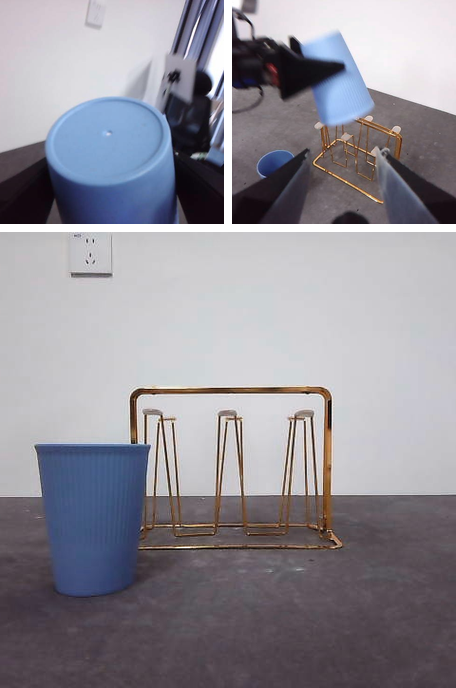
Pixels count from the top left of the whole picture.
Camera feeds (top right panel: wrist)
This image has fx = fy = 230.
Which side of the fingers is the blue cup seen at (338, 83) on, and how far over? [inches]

0.5 in to the left

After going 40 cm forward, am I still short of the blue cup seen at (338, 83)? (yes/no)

no

